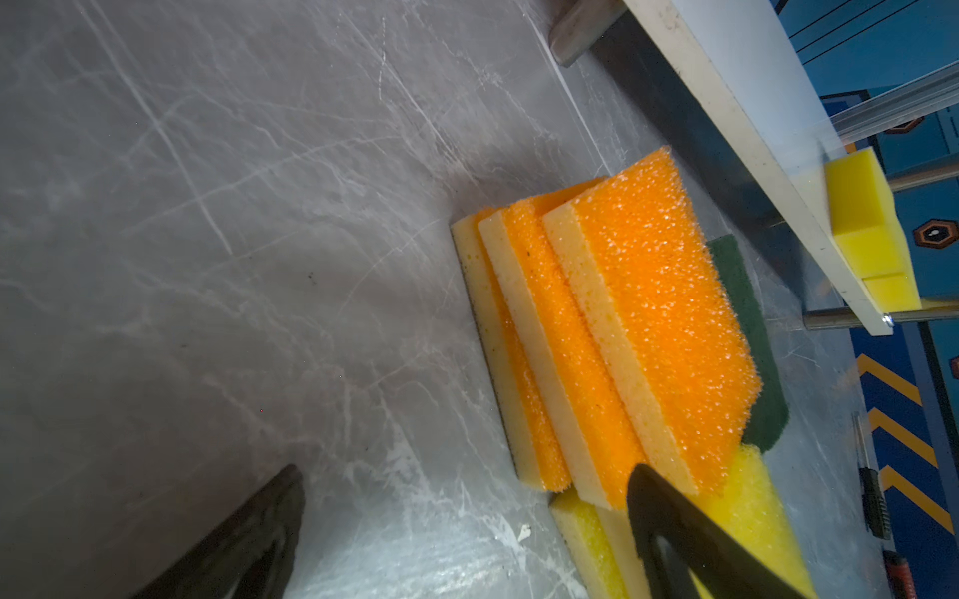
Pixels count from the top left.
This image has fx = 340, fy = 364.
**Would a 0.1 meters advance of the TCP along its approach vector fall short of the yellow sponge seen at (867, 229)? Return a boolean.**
true

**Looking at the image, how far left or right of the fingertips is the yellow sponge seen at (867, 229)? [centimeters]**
Roughly 33.3 centimeters right.

